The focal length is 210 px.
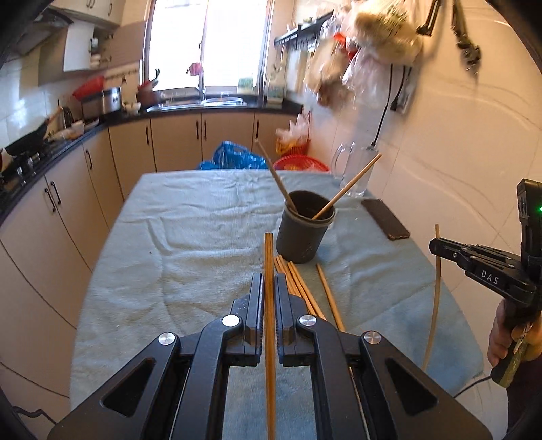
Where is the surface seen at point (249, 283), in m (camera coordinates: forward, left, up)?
(0.312, 0.031, -0.089)

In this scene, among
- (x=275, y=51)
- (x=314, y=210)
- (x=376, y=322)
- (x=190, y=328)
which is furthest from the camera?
(x=275, y=51)

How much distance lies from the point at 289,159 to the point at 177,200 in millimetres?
704

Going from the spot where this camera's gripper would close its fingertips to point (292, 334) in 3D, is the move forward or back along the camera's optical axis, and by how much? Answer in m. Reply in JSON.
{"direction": "back", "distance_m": 0.062}

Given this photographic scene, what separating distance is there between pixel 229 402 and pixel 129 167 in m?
1.647

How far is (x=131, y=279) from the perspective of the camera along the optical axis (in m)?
0.274

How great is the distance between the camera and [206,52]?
52.66 inches

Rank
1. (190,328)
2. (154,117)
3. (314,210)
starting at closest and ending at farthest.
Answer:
(190,328) → (314,210) → (154,117)

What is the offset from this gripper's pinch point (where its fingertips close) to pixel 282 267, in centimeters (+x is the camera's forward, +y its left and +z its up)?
(21.2, -2.1, -3.5)

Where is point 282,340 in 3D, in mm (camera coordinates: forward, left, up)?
(66, -4, -41)

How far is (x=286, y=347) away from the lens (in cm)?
6.3

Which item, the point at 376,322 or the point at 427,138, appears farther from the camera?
the point at 427,138

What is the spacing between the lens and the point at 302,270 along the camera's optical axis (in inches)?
13.63

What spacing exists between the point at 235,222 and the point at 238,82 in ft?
5.777

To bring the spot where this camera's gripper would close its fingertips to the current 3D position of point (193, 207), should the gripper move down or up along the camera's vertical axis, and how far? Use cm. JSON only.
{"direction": "up", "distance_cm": 7.5}

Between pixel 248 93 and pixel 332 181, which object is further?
pixel 248 93

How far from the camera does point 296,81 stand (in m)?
1.298

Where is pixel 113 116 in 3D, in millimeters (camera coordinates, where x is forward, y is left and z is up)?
(1055, 1154, 806)

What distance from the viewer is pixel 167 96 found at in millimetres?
1478

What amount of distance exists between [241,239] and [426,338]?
0.392 meters

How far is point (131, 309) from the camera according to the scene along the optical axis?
23.6 cm

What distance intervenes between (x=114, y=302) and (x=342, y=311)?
35.2 centimetres

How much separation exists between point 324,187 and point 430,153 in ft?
1.214

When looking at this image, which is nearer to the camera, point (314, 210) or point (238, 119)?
point (314, 210)

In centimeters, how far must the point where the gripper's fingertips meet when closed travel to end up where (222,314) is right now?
17.2

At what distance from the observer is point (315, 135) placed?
1199 mm

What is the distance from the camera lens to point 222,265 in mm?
331
